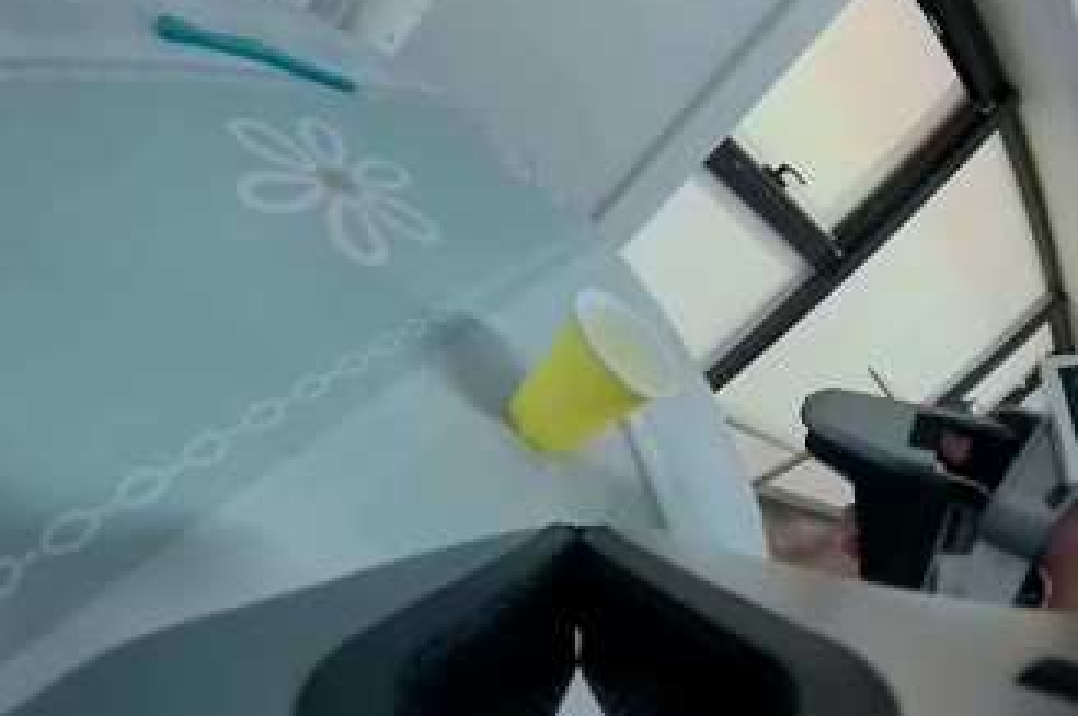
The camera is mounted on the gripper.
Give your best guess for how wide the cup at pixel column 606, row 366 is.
55 mm.
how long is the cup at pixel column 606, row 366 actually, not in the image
91 mm.
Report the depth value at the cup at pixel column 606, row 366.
238 mm.
